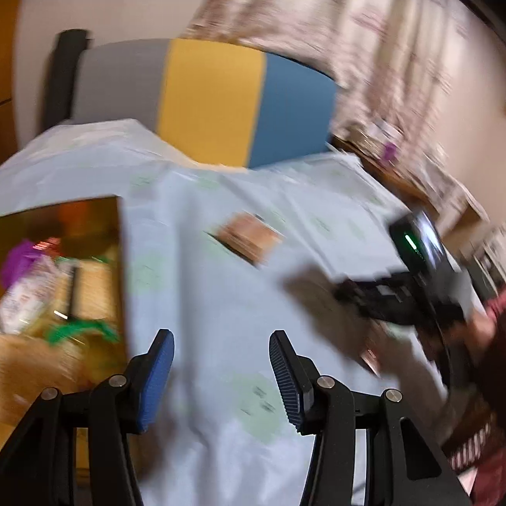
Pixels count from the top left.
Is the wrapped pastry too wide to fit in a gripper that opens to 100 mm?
no
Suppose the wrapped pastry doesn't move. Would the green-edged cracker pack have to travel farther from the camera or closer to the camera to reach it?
farther
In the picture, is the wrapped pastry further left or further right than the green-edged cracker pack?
right
